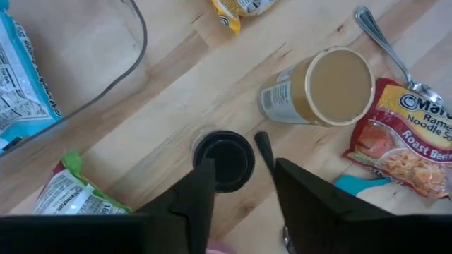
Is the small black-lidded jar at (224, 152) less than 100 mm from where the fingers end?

Yes

